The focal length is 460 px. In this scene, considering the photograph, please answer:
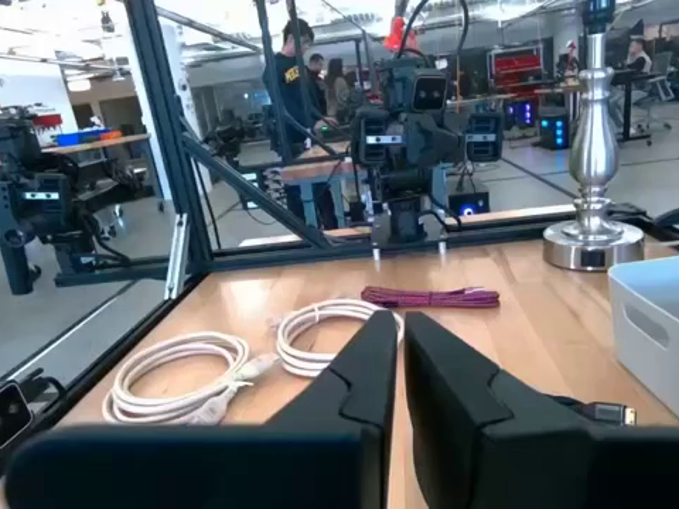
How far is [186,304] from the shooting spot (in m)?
0.681

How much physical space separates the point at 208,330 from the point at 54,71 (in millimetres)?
4936

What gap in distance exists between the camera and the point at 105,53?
4456mm

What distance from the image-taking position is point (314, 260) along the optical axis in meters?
0.779

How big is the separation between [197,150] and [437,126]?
1.270 feet

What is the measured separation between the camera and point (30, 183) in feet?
2.361

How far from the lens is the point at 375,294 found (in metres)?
0.573

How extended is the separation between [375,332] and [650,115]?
5.566 meters

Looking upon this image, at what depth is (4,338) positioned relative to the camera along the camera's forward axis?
2.847 m

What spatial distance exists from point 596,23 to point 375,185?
0.359m

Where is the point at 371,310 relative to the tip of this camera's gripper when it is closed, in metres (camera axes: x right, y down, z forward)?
(0.023, 0.048, 0.441)

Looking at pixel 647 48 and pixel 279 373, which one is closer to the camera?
pixel 279 373

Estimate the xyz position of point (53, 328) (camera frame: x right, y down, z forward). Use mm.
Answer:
(-1761, 457, 2885)

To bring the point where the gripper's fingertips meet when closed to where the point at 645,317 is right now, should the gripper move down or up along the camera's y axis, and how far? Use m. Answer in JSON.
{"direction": "down", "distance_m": 0.031}

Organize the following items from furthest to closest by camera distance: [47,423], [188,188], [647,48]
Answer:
1. [647,48]
2. [188,188]
3. [47,423]

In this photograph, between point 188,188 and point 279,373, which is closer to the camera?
point 279,373

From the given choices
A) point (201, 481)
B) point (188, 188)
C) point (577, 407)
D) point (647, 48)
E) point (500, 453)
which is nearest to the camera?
point (201, 481)

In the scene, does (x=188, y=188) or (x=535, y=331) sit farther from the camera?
(x=188, y=188)

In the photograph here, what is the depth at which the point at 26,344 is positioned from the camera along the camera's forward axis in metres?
2.713

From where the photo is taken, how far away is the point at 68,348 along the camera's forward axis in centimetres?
255.6

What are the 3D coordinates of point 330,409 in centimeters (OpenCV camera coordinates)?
(-0.1, 2.1, 6.2)

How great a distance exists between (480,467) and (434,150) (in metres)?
0.559

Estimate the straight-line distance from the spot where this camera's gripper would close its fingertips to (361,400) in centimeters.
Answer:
4.6

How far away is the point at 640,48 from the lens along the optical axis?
14.073 feet

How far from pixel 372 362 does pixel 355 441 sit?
43mm

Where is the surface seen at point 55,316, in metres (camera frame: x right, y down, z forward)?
(-1.866, 0.406, 3.088)

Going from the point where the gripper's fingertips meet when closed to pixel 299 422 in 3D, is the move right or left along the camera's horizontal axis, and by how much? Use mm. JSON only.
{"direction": "left", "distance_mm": 20}
